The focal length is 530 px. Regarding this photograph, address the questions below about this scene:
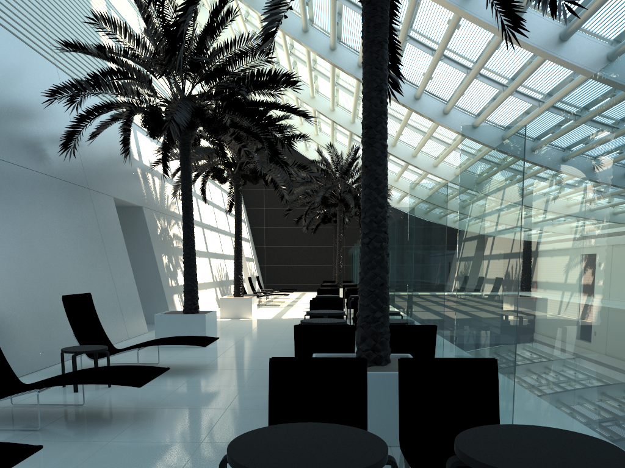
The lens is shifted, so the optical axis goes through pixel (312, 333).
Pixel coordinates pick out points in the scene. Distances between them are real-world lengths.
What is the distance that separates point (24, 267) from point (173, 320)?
2.82 metres

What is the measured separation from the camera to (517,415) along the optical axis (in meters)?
4.39

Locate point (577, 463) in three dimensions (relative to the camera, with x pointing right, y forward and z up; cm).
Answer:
(102, 205, -50)

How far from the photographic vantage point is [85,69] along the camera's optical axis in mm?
12512

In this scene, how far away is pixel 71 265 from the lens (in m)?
9.72

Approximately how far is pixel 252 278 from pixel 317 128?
9273 millimetres

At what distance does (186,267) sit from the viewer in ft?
35.0

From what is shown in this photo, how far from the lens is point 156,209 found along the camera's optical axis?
15615 mm

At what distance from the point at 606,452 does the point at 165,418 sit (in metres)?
4.27

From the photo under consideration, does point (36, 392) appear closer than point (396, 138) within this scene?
Yes

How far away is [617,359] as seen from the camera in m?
2.85

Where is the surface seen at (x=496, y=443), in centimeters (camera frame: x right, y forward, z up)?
(79, 228, -48)

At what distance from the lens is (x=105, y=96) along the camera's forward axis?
13.4 meters

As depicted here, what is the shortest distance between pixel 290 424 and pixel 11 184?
26.1 ft

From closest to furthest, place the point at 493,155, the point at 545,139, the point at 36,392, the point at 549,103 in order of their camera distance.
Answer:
the point at 545,139, the point at 493,155, the point at 36,392, the point at 549,103

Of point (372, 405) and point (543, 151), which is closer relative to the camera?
point (543, 151)

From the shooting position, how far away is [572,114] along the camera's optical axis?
3391 mm

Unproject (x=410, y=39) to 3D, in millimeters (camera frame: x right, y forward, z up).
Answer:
(2364, 12840, 7080)

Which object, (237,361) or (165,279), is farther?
(165,279)

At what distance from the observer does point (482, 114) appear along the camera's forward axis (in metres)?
14.7

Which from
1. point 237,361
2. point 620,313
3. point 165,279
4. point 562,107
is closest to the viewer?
point 620,313

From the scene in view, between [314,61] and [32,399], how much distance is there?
16569mm

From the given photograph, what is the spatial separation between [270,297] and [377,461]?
2702 cm
